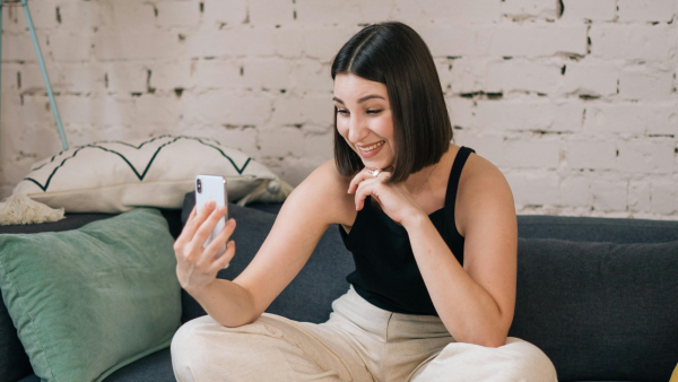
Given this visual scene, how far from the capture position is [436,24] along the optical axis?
1.69 meters

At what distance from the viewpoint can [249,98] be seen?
185cm

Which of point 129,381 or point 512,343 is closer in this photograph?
point 512,343

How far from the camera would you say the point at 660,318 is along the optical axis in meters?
1.15

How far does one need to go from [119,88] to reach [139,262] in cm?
91

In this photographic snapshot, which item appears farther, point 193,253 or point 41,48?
point 41,48

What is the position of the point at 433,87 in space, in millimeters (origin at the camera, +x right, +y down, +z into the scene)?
(190, -209, 1020)

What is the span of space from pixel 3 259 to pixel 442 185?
0.94m

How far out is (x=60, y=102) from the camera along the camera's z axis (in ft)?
6.45

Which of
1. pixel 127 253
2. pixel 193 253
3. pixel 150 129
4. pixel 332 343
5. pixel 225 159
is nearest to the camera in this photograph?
pixel 193 253

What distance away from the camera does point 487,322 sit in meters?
0.91

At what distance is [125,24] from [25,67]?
1.43 ft

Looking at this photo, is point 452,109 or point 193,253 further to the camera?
point 452,109

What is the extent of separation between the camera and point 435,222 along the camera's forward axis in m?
1.09

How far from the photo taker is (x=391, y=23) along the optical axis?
103 centimetres

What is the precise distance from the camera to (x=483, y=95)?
169 cm

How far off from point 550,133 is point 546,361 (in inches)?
38.7

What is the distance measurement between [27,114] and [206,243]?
1479mm

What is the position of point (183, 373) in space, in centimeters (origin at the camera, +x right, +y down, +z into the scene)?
(-28, 32, 89)

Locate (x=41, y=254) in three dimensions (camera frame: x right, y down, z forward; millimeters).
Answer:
(-640, 137, 1086)

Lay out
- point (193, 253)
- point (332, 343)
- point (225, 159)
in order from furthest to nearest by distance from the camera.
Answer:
1. point (225, 159)
2. point (332, 343)
3. point (193, 253)

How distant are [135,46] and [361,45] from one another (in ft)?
4.04

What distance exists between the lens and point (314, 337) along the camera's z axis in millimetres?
1070
